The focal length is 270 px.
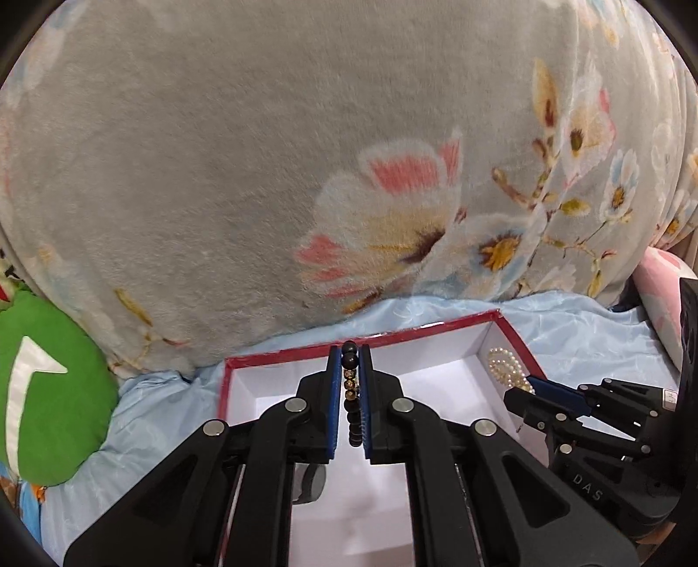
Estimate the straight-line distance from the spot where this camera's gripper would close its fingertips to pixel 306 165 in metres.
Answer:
0.151

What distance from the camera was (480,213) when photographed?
27.3 centimetres

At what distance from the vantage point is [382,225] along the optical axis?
0.841ft

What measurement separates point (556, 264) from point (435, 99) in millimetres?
373

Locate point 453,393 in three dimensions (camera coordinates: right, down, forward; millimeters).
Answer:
(133, 140, 302)

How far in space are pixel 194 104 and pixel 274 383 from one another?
29.6 cm

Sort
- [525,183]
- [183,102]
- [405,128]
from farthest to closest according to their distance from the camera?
[525,183] > [405,128] > [183,102]

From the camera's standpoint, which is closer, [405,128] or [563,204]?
[405,128]

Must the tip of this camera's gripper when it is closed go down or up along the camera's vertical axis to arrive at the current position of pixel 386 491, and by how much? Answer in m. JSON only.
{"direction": "down", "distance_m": 0.182}

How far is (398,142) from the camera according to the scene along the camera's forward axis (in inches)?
7.84

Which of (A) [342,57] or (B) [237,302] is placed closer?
(A) [342,57]

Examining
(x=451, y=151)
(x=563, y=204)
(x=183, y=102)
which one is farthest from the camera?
(x=563, y=204)

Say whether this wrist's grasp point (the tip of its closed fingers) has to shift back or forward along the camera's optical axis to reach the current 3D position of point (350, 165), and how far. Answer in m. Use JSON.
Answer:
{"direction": "forward", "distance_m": 0.076}

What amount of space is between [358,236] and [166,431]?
1.114 ft

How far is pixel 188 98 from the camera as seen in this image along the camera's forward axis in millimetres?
137

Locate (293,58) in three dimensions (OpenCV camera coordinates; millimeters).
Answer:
(-39, -159, 137)

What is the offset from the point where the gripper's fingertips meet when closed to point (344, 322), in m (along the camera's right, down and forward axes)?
(-0.005, 0.013, 0.194)

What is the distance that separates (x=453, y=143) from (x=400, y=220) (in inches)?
3.62

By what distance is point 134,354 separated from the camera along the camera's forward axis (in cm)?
30.3

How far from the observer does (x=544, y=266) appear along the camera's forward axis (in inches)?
14.59

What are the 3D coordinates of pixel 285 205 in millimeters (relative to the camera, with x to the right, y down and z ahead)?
(-54, -67, 221)

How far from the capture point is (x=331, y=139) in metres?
0.188

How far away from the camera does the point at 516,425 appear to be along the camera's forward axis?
0.248m

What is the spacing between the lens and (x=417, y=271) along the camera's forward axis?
0.316 metres

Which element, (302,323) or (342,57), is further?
(302,323)

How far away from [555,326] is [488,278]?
16.1 centimetres

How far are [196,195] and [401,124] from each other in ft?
0.592
